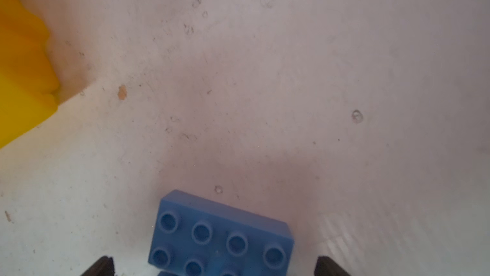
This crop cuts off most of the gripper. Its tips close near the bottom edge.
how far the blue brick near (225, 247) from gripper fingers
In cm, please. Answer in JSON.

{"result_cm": 1.1}

